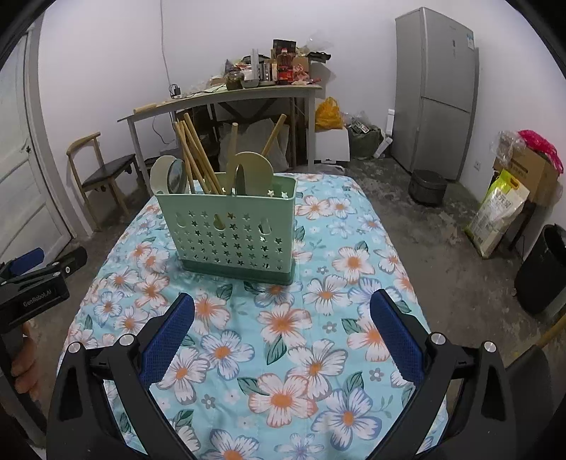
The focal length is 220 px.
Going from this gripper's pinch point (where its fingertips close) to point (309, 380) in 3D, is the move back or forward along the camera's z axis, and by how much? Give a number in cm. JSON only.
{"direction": "forward", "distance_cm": 7.0}

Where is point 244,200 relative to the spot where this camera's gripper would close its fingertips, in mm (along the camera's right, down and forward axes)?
(-39, -73, 102)

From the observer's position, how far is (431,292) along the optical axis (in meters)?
0.798

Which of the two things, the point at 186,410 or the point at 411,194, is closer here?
the point at 186,410

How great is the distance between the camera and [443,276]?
85.1 cm

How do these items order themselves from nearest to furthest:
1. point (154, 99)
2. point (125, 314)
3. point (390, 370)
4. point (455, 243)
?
point (390, 370)
point (125, 314)
point (455, 243)
point (154, 99)

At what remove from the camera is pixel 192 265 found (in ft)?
1.061

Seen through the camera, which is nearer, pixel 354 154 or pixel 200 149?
pixel 200 149

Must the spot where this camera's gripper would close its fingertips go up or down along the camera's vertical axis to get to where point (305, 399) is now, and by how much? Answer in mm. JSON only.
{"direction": "down", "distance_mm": 139}

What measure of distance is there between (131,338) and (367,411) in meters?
0.233

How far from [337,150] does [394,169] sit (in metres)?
0.598

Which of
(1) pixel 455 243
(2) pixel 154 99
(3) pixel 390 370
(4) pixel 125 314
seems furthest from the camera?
(2) pixel 154 99

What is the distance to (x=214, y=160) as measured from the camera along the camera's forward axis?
1.416 metres

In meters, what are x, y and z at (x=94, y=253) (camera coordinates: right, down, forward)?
(-1.227, 0.130, 1.048)

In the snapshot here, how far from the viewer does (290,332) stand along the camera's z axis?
9.89 inches

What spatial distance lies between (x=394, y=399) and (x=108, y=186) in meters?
2.025

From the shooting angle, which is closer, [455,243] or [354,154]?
[455,243]

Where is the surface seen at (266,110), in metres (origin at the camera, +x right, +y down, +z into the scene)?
(-0.127, -1.098, 1.709)

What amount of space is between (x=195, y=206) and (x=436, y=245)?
1255mm

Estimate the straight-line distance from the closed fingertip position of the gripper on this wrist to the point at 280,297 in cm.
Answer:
16.8

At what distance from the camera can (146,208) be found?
50.0 centimetres

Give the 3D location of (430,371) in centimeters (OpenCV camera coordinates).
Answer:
(4.8, 4.4, 4.7)

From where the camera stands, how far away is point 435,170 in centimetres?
157.1

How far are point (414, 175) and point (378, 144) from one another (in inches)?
28.36

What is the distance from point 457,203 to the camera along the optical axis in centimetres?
133.5

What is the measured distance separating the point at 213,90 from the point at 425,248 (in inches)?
66.94

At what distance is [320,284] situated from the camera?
30.2 cm
